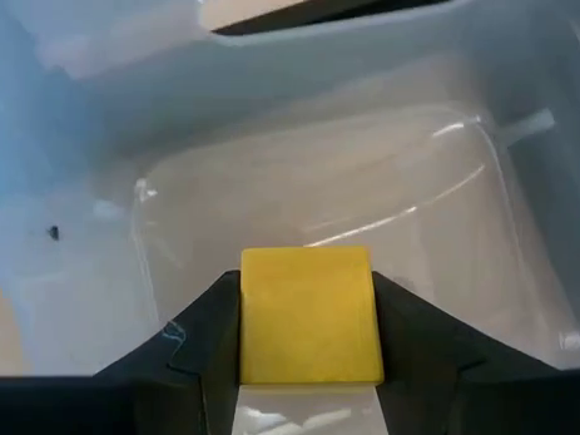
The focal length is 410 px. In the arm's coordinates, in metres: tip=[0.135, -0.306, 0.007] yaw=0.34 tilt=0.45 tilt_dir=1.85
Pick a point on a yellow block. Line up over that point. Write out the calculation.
Yellow block: at (307, 320)
Where the gripper would land: (312, 293)
Offset right in the image ≈ -0.004 m
Offset up in the image ≈ -0.004 m
Image right, in the arm's axes = (cos(yaw), sin(yaw)) = (cos(0.34), sin(0.34)) = (0.943, 0.333)
Image up, in the arm's axes = (-sin(yaw), cos(yaw)) = (-0.333, 0.943)
Move = offset right × image right + offset up × image up = -0.004 × (0.943, 0.333) + (-0.004) × (-0.333, 0.943) = (-0.002, -0.005) m
Goal = tip + move = (0.135, -0.306) + (-0.002, -0.005) = (0.133, -0.311) m
Distance to move = √((-0.002)² + (-0.005)²) = 0.005 m
Lined up already (within 0.02 m)? 0.005 < 0.02, so yes
